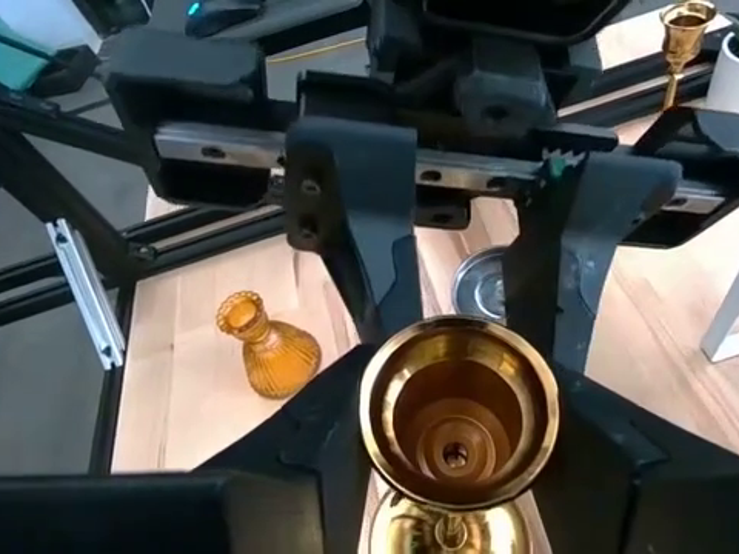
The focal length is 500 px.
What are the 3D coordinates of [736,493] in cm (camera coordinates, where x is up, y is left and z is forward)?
(-1.9, -3.2, 4.1)

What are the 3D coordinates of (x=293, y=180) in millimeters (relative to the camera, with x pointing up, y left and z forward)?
(25, 20, 132)

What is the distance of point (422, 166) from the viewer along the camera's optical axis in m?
0.15

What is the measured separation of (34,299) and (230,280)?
0.23 metres

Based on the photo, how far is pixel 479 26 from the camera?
0.13 meters

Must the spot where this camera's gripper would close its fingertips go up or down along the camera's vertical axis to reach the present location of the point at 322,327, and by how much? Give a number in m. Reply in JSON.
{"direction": "down", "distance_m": 0.029}

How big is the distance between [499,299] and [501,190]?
0.20 meters

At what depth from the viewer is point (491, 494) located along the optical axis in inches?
2.85

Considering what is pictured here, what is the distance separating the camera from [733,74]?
1.500 ft

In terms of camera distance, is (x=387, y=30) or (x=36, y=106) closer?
(x=387, y=30)

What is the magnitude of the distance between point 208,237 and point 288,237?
1.524 ft

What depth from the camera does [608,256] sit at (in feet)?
0.43

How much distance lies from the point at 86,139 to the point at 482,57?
0.44m

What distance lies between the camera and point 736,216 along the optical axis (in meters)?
0.43

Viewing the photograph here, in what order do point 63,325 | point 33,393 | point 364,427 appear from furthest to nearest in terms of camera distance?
point 63,325
point 33,393
point 364,427

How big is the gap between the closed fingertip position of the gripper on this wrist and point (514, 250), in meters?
0.07

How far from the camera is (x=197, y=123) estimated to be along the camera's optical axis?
0.14 m

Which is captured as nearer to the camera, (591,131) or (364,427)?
(364,427)

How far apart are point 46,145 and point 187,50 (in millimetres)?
464

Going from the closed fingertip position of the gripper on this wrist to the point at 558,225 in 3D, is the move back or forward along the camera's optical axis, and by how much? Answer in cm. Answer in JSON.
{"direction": "forward", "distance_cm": 2.6}

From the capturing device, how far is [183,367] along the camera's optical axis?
503 millimetres

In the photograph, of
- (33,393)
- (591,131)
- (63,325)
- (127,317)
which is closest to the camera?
(591,131)

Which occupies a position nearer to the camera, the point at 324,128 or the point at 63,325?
the point at 324,128

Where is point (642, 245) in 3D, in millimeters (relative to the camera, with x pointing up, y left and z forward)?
(12, -103, 179)

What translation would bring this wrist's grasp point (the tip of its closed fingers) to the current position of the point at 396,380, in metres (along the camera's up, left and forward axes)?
(0.001, 0.013, -0.023)

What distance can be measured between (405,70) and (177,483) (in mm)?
128

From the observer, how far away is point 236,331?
39.7cm
